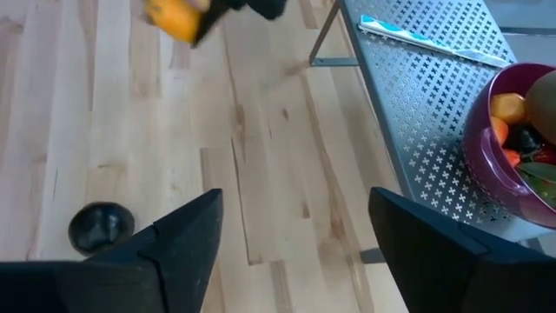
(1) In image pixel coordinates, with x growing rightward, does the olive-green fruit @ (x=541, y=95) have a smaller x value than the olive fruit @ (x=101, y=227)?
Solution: no
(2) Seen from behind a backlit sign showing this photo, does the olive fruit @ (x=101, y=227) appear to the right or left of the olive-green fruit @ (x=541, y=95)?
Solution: right
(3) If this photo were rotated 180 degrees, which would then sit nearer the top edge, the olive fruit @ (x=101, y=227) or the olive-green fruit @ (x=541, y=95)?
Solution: the olive fruit
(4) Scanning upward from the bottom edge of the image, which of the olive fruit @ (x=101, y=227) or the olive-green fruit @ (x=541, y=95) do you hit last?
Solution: the olive-green fruit
